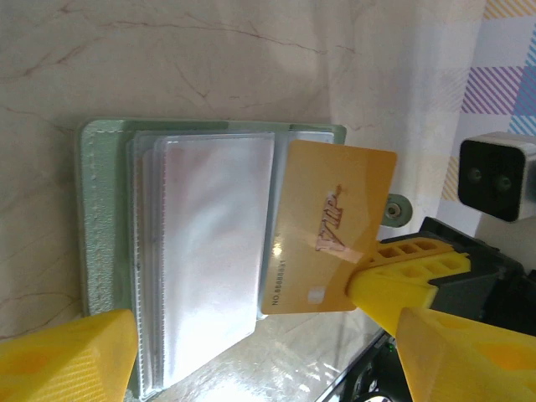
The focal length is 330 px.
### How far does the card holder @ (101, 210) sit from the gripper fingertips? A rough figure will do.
2 in

